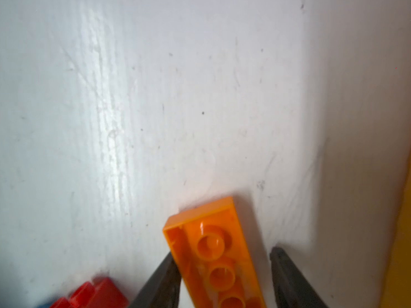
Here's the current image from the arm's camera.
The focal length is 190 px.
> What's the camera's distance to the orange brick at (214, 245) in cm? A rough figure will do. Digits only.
8
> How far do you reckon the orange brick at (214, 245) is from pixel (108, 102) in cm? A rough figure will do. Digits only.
8
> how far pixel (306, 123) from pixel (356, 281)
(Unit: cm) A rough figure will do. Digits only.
9
